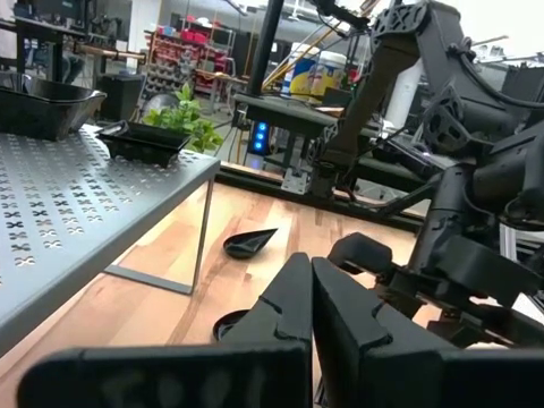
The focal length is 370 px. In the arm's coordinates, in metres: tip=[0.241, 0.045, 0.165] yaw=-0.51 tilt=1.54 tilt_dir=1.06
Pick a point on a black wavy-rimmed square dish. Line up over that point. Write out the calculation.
Black wavy-rimmed square dish: pixel (24, 105)
Where the gripper would land: (282, 373)
Offset right in the picture ≈ -0.210 m
Offset up in the picture ≈ 0.194 m
Picture right, in the arm's axes = (cos(yaw), sin(yaw)) = (cos(-0.51), sin(-0.51)) = (0.873, -0.488)
Picture up, in the arm's axes = (-sin(yaw), cos(yaw)) = (0.488, 0.873)
Move = offset right * picture right + offset up * picture up = -0.210 * (0.873, -0.488) + 0.194 * (0.488, 0.873) = (-0.089, 0.272) m
New position = tip + move = (0.241, 0.045) + (-0.089, 0.272) = (0.152, 0.317) m
Length of the move = sqrt((-0.089)^2 + 0.272^2) = 0.286 m
Already lined up (within 0.02 m)? 0.286 >= 0.02, so no
